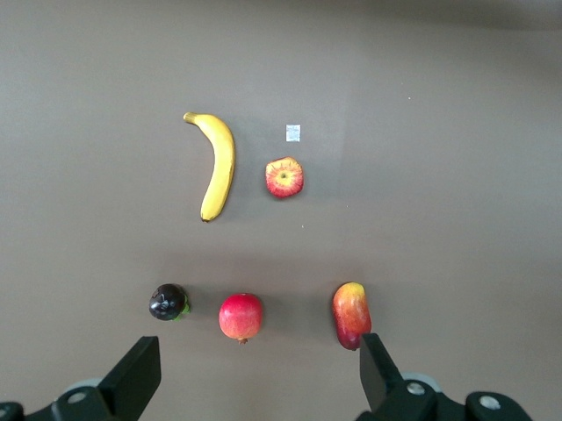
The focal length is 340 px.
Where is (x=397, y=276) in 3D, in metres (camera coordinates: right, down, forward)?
(0.213, 0.117, 0.636)

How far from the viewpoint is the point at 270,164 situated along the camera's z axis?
1.842ft

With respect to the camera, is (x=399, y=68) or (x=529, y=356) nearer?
(x=399, y=68)

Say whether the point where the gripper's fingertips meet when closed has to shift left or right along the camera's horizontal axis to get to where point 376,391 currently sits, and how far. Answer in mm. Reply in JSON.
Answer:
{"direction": "right", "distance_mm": 44}

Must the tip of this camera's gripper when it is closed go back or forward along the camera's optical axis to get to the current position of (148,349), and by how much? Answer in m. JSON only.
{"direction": "back", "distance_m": 0.027}

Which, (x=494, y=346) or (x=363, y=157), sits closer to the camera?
(x=363, y=157)

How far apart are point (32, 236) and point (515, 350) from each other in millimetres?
940

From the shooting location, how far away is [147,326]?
0.641 meters

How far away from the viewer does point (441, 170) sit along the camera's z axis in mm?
616

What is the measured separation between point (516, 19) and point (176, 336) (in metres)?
0.837

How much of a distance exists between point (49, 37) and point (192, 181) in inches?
13.52

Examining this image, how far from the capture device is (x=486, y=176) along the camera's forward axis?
0.618m

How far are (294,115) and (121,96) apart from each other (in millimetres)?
305

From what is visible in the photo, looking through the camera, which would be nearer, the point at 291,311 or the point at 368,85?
the point at 368,85

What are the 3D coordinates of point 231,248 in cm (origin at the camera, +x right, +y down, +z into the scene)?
(-9.6, 6.3, 62.7)

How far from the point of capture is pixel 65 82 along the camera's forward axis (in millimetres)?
588

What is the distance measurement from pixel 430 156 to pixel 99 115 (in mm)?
595

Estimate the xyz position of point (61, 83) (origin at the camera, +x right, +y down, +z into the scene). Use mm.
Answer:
(-388, -228, 588)

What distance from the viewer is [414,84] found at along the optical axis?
1.963 feet

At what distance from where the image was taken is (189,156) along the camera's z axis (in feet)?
1.992

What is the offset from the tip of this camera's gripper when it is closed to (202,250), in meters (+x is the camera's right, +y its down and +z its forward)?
(-0.139, 0.004, 0.462)

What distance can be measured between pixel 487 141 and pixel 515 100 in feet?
0.284

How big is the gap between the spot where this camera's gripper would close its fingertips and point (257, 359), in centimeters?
53.5

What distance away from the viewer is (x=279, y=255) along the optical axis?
24.79 inches

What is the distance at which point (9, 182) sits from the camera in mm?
606
